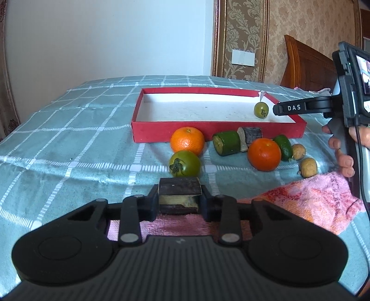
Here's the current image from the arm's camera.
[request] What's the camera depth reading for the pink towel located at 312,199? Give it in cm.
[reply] 13.5
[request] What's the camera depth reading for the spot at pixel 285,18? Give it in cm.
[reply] 83.5
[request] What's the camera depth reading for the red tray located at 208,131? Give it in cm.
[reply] 24.4
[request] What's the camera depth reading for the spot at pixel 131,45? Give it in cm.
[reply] 77.8
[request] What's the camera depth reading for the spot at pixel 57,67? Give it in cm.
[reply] 69.9
